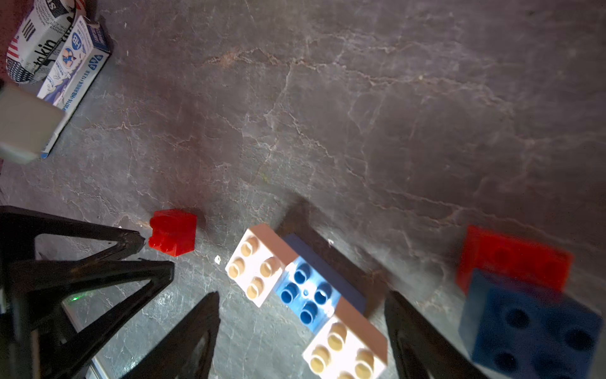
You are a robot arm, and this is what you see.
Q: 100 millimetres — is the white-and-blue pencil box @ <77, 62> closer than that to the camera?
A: nope
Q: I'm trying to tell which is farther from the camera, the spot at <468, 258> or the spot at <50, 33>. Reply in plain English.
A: My answer is the spot at <50, 33>.
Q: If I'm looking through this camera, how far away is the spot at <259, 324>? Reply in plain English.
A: 171 millimetres or so.
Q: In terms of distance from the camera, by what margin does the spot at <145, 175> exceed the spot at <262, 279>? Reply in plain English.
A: Around 97 millimetres deeper.
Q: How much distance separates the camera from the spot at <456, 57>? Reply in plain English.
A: I'd say 119 millimetres.
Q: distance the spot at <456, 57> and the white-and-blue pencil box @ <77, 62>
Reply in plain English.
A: Roughly 375 millimetres in a straight line.
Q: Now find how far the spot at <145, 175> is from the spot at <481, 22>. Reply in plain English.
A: Approximately 291 millimetres.
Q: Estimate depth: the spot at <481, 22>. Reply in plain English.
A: Roughly 114 millimetres.
